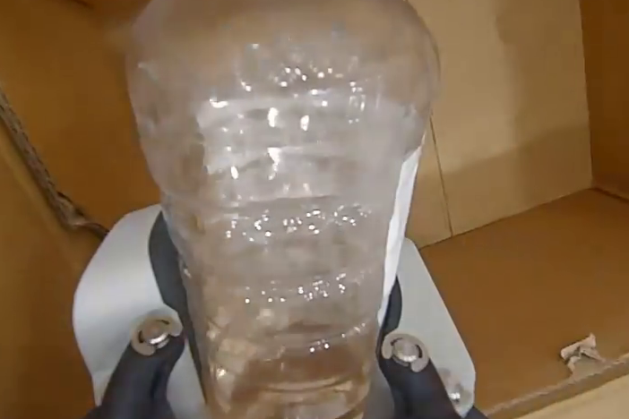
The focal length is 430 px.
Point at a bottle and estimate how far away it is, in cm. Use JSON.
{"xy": [285, 75], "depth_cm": 7.3}
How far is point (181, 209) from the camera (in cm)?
9.0
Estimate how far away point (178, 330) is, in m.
0.09
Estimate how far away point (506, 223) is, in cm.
31.2
